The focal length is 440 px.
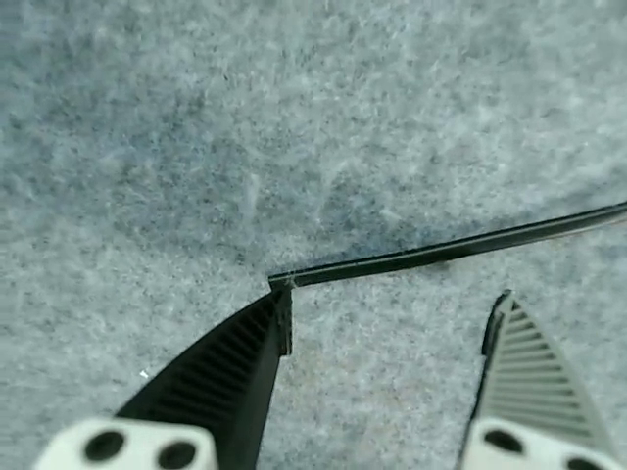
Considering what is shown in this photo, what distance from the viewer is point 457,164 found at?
0.400ft

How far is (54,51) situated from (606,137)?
14.6 cm

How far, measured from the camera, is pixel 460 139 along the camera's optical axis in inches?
4.68

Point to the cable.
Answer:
[441,251]

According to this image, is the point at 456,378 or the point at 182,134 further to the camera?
the point at 456,378

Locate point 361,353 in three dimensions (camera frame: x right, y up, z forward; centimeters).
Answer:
(1.7, -4.0, 15.1)

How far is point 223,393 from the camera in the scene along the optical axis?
0.295 feet

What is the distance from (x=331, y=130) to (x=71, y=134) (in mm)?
72

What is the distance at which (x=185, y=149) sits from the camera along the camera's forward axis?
12.3 cm

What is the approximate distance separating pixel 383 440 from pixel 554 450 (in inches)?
4.11

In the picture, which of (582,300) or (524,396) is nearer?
(524,396)

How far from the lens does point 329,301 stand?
0.466ft

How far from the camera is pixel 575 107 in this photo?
0.12m

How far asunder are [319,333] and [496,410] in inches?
2.83

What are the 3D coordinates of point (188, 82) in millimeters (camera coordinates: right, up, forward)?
(-32, 40, 115)

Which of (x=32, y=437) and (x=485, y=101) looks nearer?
(x=485, y=101)

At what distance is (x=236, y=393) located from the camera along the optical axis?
9.1cm

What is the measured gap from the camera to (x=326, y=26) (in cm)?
10.9
